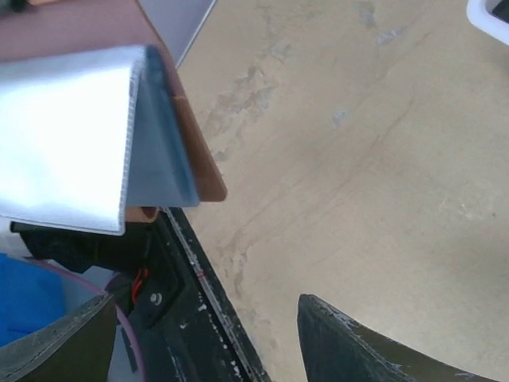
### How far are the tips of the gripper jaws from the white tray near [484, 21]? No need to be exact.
219 mm.

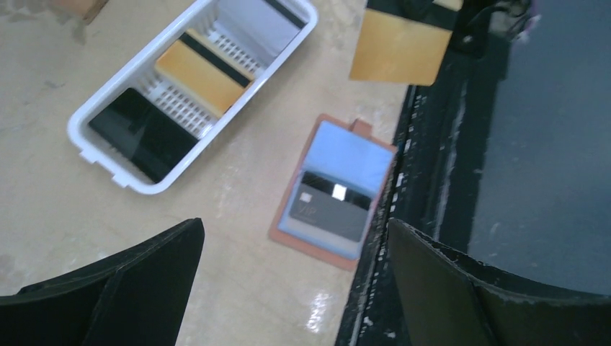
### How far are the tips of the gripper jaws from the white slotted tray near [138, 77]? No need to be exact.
258 mm.

